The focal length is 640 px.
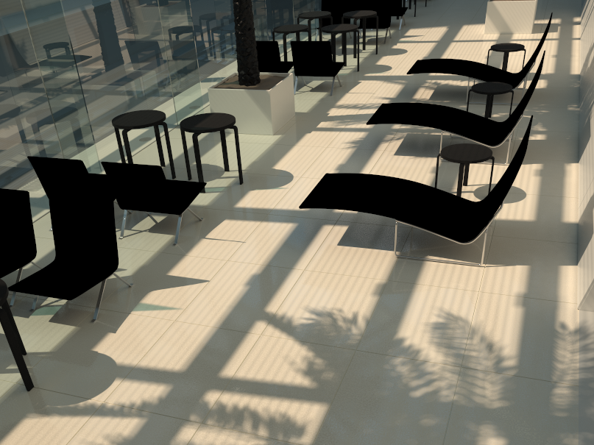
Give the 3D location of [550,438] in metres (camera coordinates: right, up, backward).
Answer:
(1.67, -1.40, -4.06)

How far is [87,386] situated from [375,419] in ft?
7.31

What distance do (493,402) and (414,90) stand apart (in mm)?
8182

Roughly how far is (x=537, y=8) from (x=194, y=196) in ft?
45.3

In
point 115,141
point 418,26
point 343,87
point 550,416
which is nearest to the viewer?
point 550,416

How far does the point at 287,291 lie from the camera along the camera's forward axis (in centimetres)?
592

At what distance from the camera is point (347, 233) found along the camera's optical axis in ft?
22.8

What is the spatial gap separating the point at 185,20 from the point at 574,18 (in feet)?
34.6

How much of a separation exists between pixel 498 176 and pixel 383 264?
2601mm

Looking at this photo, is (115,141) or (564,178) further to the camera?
(115,141)

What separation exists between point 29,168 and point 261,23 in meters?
6.32

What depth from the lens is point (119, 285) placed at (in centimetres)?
620

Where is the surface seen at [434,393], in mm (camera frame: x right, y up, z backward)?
(998, -1219, -4522)

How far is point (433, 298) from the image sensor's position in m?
5.68

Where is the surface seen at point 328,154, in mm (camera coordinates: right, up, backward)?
(429, 909, -9164)

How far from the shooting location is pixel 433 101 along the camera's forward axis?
1112 cm

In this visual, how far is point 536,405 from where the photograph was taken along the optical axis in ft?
14.3

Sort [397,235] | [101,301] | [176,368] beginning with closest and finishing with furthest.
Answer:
[176,368] → [101,301] → [397,235]

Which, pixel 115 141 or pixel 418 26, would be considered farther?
pixel 418 26

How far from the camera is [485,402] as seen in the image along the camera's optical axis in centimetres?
441

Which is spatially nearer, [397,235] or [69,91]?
[397,235]

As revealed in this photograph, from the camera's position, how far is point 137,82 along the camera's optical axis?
9.59 metres

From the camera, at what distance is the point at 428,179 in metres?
8.14
